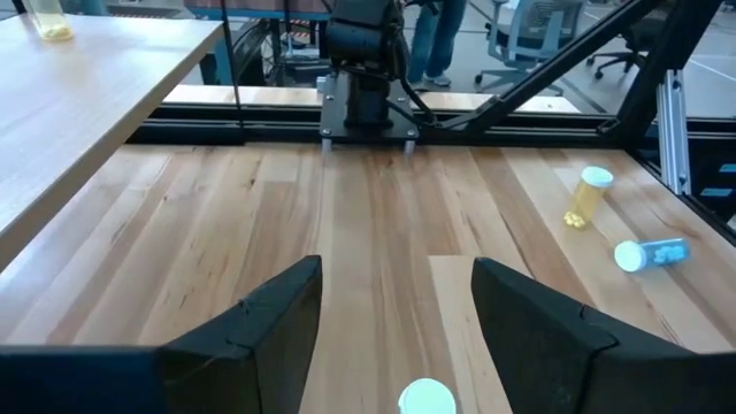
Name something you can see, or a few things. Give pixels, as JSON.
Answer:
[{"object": "white-capped bottle", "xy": [426, 398]}]

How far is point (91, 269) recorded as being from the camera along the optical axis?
1.008ft

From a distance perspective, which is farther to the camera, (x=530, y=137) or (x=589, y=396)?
(x=530, y=137)

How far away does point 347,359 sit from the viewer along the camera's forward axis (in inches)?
10.17

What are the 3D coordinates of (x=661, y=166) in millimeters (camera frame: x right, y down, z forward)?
(364, -55, 461)

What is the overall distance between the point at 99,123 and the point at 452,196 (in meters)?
0.320

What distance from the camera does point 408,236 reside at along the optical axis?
1.175ft

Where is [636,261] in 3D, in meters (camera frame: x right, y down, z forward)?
(0.237, 0.046, 0.328)

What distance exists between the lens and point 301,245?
1.120 ft

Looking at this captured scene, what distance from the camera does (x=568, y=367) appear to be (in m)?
0.065

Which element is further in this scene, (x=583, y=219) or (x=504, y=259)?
(x=583, y=219)

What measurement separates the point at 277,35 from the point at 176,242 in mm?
2387

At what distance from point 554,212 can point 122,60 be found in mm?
421

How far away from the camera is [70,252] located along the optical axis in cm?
32.1

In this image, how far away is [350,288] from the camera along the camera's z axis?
30.7 cm

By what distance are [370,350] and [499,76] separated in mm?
2884

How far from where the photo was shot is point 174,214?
365mm

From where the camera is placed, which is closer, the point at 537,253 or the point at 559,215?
the point at 537,253
